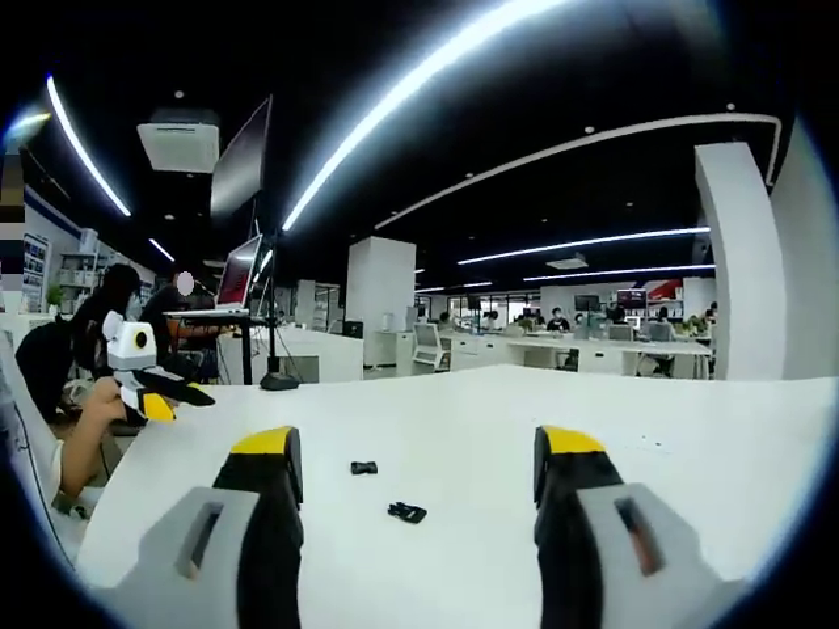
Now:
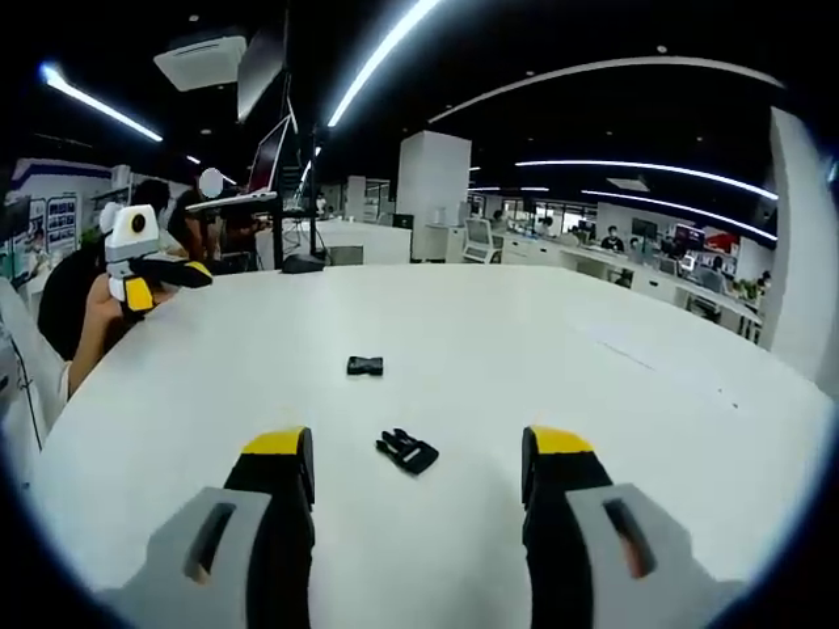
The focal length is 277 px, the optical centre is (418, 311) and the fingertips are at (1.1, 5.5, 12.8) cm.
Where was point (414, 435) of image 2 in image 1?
[409, 504]
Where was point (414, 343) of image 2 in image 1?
[396, 447]
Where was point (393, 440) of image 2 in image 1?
[397, 508]
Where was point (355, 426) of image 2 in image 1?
[364, 505]
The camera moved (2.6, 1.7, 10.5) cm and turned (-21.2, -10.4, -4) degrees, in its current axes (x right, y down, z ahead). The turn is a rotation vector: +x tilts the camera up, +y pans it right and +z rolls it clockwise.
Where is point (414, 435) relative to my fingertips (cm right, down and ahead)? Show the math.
In image 1: (409, 504)
Lens distortion: too large to triangulate
Depth by eye ≈ 14.9 cm
Right of the camera ≈ -0.2 cm
Down from the camera ≈ 7.2 cm
From the fingertips = (right, down, depth) − fingertips = (-0.2, 7.2, 14.9) − (1.1, 5.5, 12.8) = (-1.3, 1.7, 2.1) cm
Between the fingers? no
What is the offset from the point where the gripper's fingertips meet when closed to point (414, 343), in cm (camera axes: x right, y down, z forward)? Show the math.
In image 1: (396, 447)
Lens distortion: too large to triangulate
Depth by eye ≈ 26.4 cm
Right of the camera = (x − centre x) × depth ÷ focal length = (414 − 418) × 26.4 ÷ 277 = -0.4 cm
Down from the camera = (y − centre y) × depth ÷ focal length = (343 − 311) × 26.4 ÷ 277 = 3.0 cm
From the fingertips = (right, down, depth) − fingertips = (-0.4, 3.0, 26.4) − (1.1, 5.5, 12.8) = (-1.5, -2.5, 13.6) cm
Between the fingers? no
